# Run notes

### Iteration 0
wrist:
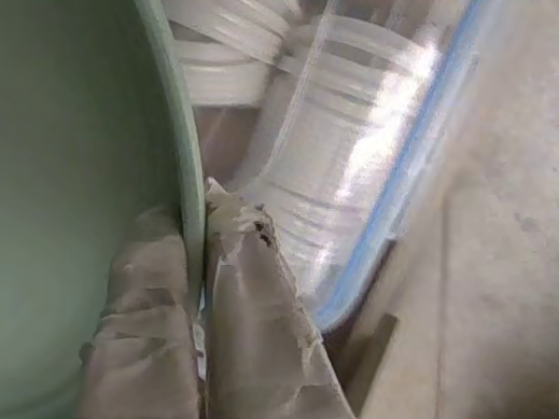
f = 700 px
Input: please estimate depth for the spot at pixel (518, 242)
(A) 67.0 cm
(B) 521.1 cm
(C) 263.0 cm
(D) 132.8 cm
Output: (A)
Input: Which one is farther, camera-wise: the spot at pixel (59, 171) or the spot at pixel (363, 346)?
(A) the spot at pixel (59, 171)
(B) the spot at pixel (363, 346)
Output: (B)
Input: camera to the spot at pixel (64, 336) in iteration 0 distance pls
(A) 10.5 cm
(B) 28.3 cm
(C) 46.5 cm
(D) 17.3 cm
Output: (D)
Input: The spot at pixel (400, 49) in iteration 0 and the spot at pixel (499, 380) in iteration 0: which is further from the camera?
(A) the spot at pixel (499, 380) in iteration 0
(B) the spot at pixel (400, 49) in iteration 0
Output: (A)

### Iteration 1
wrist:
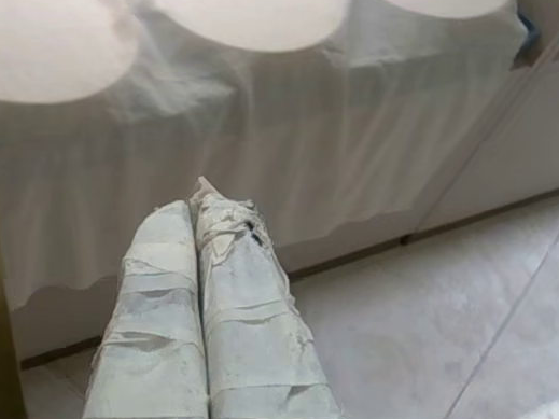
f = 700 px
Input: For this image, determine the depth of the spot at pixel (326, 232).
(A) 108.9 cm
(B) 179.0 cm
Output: (A)
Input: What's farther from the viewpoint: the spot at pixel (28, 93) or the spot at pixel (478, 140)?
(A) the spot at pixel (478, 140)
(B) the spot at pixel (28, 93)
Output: (A)
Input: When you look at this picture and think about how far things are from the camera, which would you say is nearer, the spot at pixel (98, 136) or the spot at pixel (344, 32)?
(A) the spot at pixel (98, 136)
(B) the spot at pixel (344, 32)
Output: (A)
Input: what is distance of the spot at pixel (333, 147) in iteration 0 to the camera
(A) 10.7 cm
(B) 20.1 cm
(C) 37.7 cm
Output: (C)

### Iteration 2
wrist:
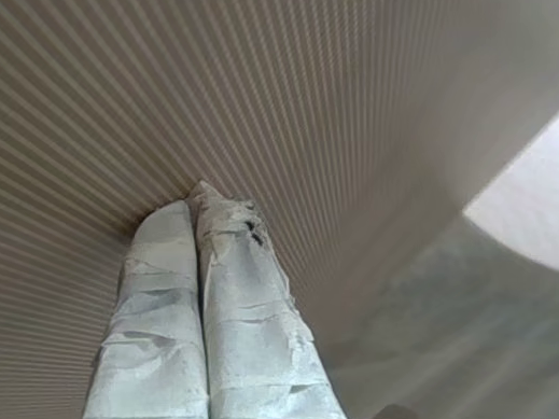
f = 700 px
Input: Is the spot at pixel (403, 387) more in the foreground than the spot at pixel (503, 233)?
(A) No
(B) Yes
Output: (A)
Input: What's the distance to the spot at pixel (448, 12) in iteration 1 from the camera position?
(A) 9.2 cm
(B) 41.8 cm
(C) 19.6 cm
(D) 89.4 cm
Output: (D)
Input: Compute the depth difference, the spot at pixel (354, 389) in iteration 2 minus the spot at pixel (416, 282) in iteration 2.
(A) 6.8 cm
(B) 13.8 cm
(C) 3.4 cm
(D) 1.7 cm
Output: (B)
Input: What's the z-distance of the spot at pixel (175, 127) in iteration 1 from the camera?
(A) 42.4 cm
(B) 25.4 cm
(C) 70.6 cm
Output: (C)
